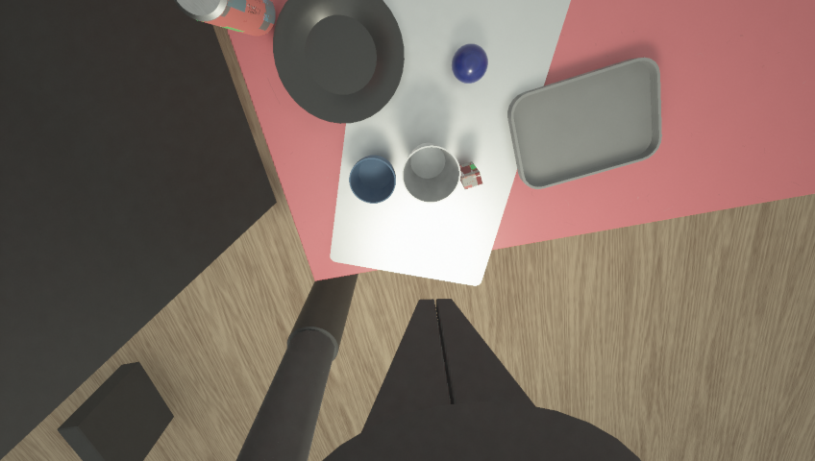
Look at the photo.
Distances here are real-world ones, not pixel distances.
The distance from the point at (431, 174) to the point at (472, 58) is 15.9 centimeters.
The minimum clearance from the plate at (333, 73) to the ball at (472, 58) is 5.9 centimeters.
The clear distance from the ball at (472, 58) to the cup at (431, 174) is 8.2 centimeters.
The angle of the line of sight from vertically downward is 23°.
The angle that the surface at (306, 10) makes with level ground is 20°.
